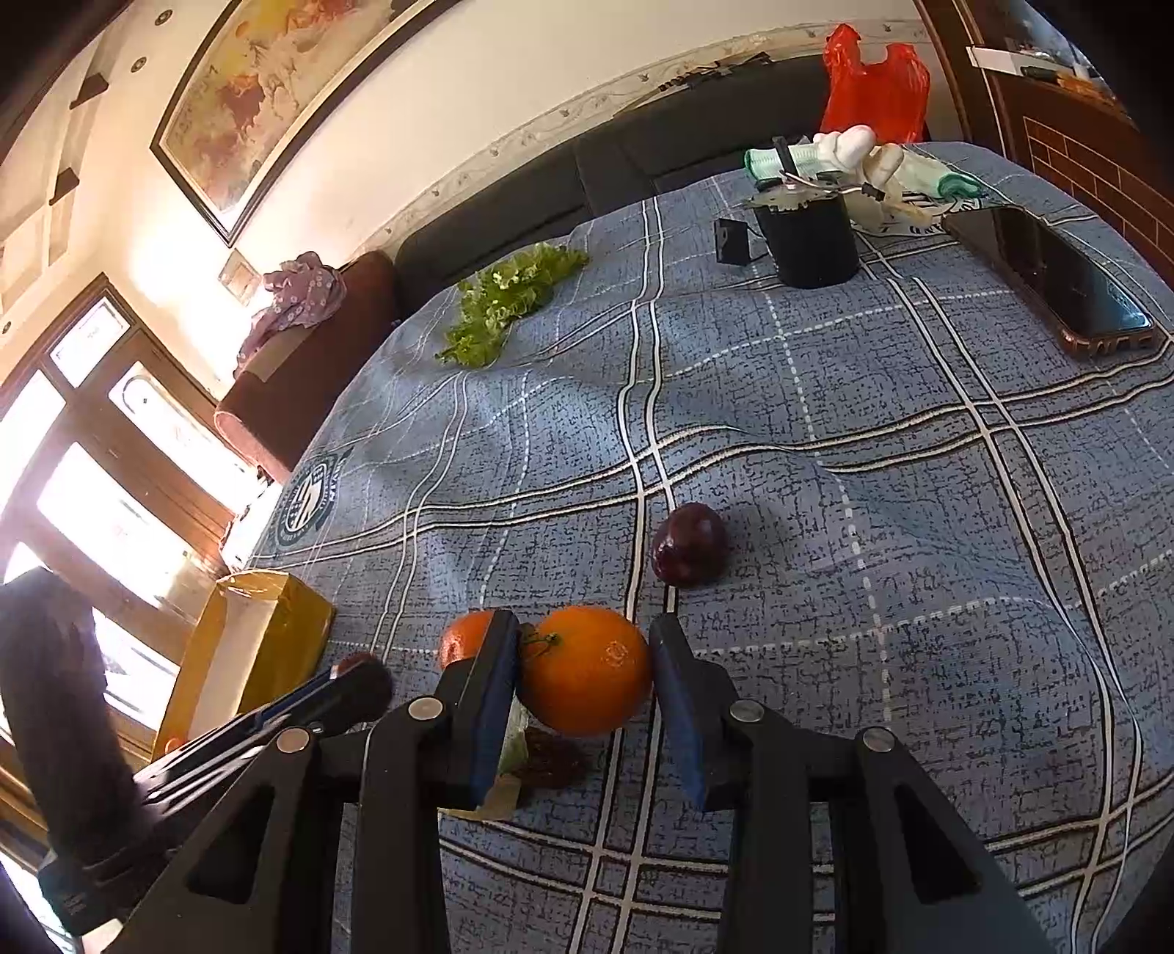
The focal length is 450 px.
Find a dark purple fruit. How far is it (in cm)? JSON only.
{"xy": [690, 548], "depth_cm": 14.0}
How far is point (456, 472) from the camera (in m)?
0.279
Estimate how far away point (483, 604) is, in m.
0.192
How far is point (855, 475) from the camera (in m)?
0.140
